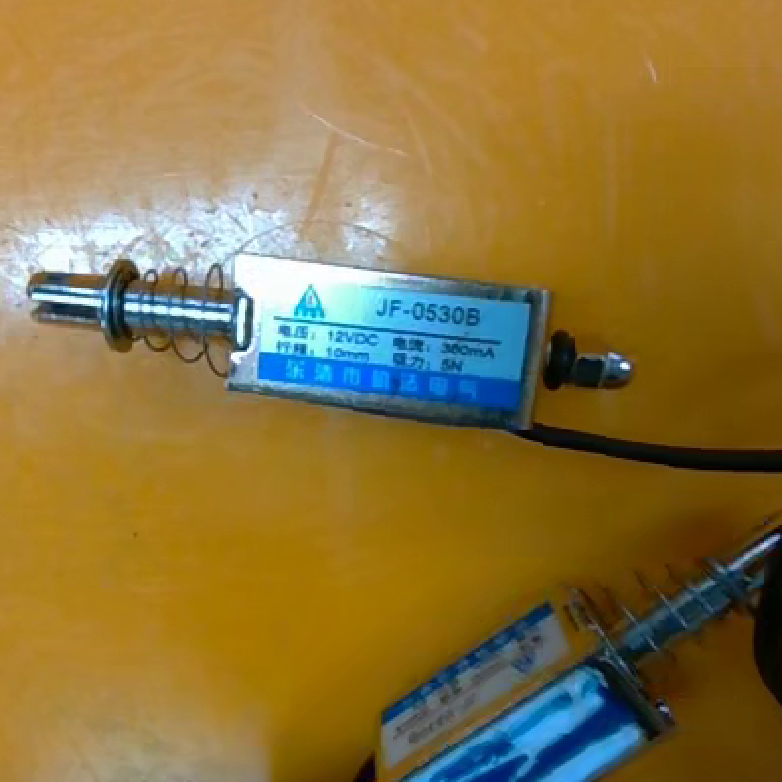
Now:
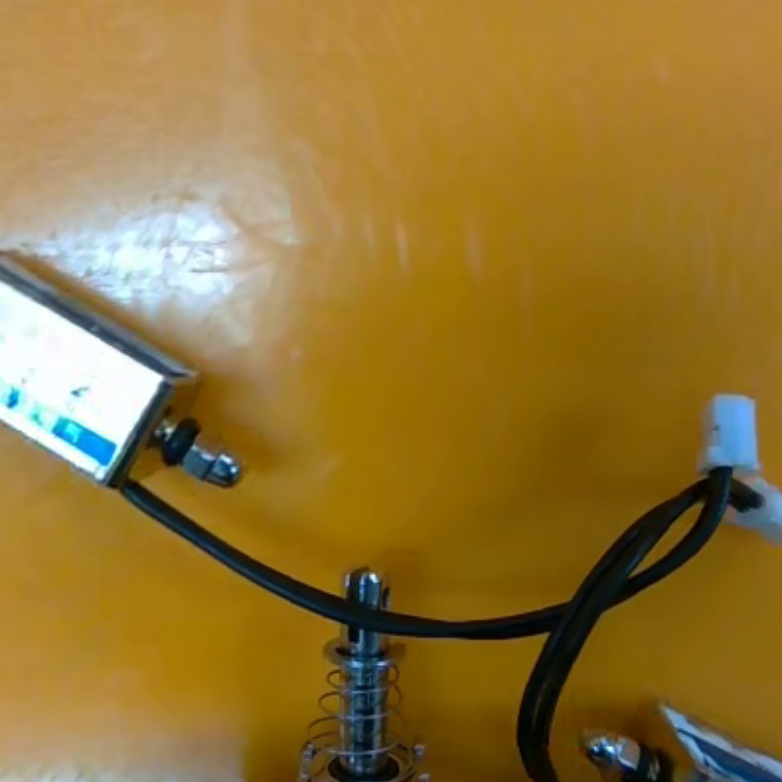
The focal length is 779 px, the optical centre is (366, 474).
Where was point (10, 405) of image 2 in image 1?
moved
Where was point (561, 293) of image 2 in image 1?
[655, 170]
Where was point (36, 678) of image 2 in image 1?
[74, 595]
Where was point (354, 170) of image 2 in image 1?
[418, 32]
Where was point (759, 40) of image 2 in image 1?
out of view
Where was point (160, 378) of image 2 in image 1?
moved
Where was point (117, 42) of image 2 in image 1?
out of view
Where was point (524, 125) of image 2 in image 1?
out of view
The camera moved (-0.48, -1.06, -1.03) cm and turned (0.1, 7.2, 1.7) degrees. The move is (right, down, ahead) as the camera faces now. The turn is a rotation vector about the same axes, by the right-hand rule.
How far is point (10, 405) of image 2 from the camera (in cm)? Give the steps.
Match in image 1: it moved, so can't triangulate
Depth by eye ≈ 8.6 cm
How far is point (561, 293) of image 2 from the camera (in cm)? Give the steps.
Match in image 1: (655, 170)
Lens distortion: small
Corrected for the turn = (655, 170) rotated by (-0.1, -7.2, -1.7) degrees = (539, 176)
Disparity in y = 176 − 293 = -117 px
Pixels from centre = 176 − 474 = -298 px
Depth = (focal length × move down − pixels from centre × move ahead) / disparity = (779 × (-1.06) − (-298) × (-1.03)) / (-117) = (-825.74 − 306.94) / (-117) = -1132.68 / (-117) = 9.7 cm
